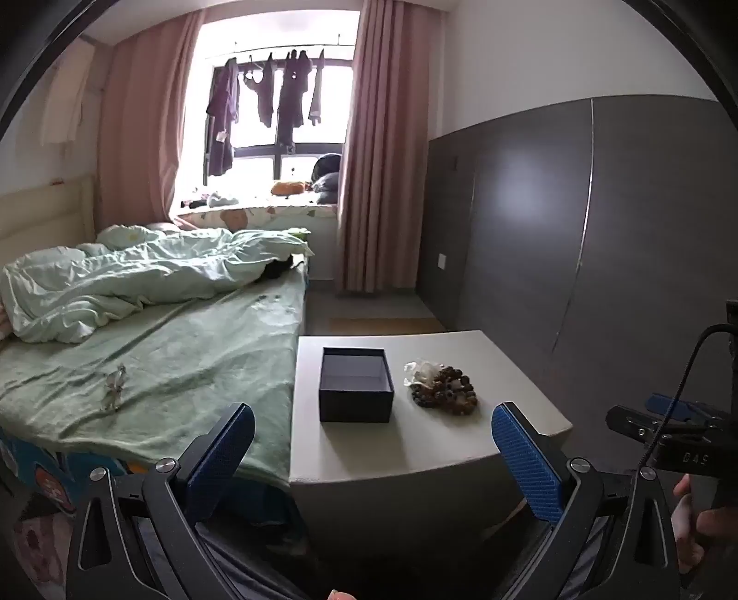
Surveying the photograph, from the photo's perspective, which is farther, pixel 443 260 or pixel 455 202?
pixel 443 260

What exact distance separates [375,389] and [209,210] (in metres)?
1.99

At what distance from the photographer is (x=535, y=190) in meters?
0.83

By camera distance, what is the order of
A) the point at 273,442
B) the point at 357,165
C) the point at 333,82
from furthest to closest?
the point at 333,82, the point at 357,165, the point at 273,442

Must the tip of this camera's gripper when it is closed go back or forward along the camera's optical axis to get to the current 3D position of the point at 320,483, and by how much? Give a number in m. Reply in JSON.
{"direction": "forward", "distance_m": 0.161}

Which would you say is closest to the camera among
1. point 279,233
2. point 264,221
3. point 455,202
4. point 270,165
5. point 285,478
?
point 285,478

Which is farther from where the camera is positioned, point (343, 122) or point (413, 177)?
point (343, 122)

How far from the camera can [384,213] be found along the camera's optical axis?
179.3 centimetres

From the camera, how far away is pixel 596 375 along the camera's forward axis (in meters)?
0.62

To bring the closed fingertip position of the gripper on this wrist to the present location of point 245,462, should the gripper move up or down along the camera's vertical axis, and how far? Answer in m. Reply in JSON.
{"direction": "down", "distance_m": 0.141}

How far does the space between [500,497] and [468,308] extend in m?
1.09

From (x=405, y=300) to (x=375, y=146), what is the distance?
110.1cm

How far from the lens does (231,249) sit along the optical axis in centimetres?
101.7

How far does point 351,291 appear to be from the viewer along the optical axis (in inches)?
81.10

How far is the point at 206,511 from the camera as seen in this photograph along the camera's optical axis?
2.53 inches

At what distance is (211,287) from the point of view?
77.5 centimetres

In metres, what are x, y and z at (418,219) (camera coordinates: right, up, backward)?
(0.329, 0.720, -1.902)

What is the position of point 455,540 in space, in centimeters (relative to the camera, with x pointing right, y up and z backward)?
(19.0, -49.8, -48.2)

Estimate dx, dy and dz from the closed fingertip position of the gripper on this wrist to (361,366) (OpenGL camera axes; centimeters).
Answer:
(-1.6, -3.7, -31.7)

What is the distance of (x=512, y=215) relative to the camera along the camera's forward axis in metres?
0.99

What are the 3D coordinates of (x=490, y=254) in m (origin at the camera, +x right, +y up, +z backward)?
(0.533, 0.299, -1.178)

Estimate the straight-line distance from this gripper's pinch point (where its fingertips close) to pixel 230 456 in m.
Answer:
0.07

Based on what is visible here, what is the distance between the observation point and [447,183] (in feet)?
5.01

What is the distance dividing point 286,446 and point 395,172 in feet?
5.94

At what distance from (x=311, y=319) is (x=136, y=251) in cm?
107.8

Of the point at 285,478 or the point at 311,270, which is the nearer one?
the point at 285,478

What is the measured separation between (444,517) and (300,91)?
2.72 metres
